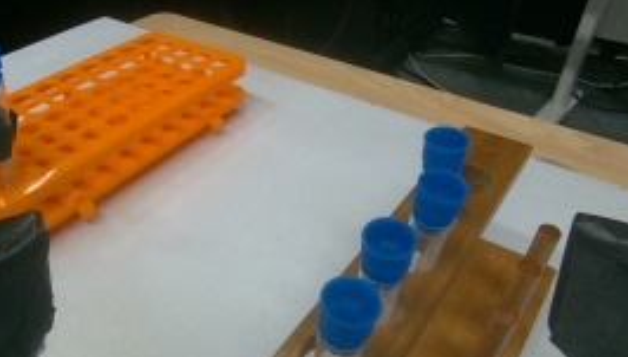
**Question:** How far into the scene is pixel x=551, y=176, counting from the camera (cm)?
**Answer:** 39.7 centimetres

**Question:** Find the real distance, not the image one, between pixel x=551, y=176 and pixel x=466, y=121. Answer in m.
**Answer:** 0.115 metres

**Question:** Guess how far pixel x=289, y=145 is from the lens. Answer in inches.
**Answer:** 16.6 inches

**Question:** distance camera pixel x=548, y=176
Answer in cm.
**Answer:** 39.7 centimetres

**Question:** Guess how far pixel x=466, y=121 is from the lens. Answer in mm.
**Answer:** 495 millimetres

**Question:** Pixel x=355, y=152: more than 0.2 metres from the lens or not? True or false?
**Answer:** True

